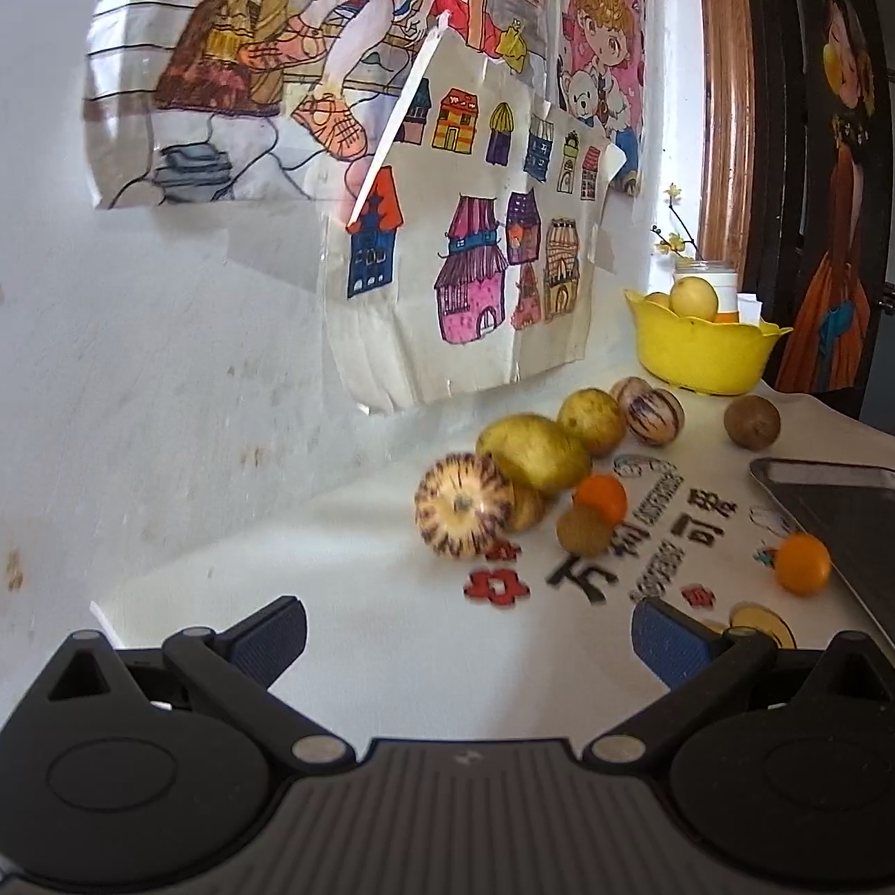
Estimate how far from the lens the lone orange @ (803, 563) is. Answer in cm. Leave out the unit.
23.0
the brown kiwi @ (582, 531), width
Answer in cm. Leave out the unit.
3.0
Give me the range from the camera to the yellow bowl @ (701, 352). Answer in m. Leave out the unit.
0.517
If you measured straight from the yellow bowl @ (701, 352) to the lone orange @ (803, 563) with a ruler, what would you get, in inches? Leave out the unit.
13.8
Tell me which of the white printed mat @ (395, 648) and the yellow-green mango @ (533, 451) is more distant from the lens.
yellow-green mango
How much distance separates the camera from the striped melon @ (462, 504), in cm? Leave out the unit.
23.7
